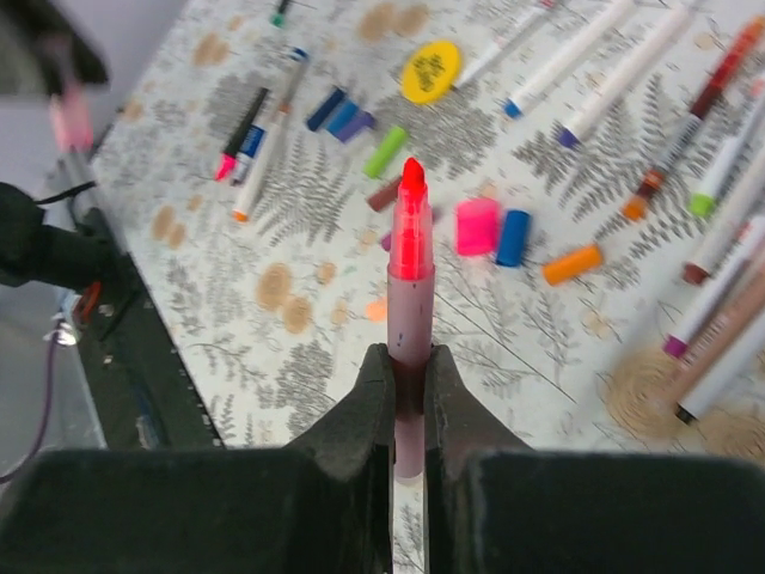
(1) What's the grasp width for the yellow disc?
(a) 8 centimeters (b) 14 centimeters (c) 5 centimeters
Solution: (c) 5 centimeters
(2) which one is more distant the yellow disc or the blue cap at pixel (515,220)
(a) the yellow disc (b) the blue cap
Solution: (a) the yellow disc
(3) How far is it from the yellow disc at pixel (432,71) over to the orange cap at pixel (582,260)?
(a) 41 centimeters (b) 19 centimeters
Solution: (b) 19 centimeters
